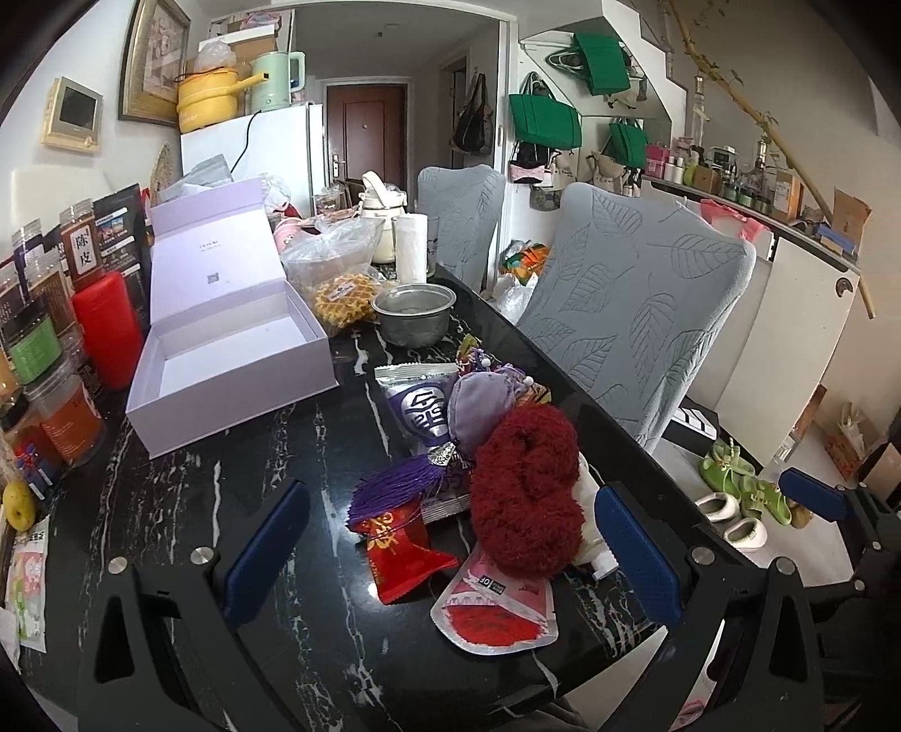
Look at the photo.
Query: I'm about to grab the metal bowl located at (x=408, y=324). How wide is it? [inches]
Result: 3.0 inches
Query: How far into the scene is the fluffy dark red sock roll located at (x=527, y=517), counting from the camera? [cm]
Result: 16.7 centimetres
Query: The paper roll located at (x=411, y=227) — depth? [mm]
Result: 464 millimetres
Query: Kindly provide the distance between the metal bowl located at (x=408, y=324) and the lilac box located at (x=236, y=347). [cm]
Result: 24.4 centimetres
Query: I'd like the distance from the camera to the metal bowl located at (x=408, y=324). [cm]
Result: 36.8 centimetres
